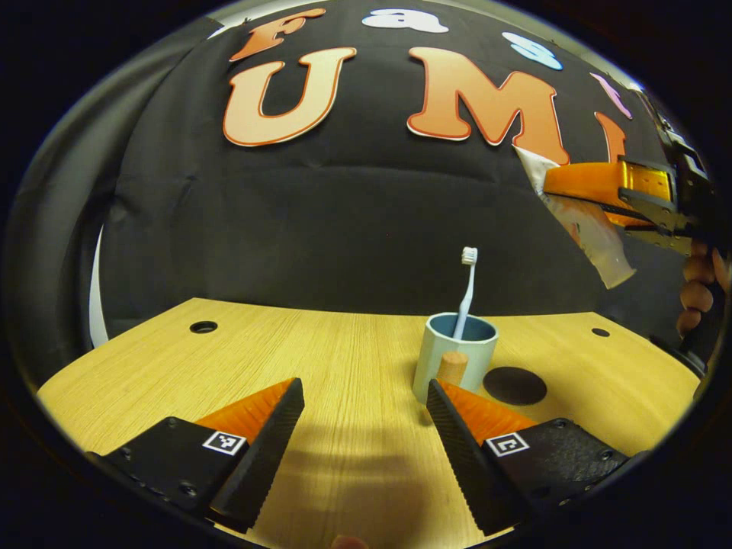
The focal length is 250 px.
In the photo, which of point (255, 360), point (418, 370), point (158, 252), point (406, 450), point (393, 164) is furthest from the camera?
point (158, 252)

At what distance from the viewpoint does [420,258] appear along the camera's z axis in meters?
0.487

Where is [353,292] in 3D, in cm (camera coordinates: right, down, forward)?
(-2.7, 4.4, 52.7)

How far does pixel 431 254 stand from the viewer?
481mm

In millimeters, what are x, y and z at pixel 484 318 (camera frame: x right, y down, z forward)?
(279, 116, 516)

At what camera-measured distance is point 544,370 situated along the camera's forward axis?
278mm

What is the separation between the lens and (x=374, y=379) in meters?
0.297

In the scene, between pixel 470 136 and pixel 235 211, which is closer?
pixel 470 136

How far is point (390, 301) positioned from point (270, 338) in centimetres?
26.7

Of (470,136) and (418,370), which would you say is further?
(470,136)

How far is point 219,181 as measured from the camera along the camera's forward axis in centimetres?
45.4

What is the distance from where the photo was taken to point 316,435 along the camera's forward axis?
18.9 centimetres

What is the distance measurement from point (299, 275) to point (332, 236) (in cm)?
12.6

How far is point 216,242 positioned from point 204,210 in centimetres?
9.8

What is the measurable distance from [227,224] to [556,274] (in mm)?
802

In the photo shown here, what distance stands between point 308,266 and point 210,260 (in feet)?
0.886

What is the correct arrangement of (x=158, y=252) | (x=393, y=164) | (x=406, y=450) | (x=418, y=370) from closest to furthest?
(x=406, y=450) → (x=418, y=370) → (x=393, y=164) → (x=158, y=252)

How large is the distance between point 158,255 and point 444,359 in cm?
75.9

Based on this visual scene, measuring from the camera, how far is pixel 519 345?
0.367 metres

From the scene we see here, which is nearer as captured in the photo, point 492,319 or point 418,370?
point 418,370

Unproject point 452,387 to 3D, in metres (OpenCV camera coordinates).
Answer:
(0.053, 0.077, 0.126)

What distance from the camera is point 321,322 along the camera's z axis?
0.475 metres

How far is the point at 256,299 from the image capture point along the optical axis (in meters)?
0.552
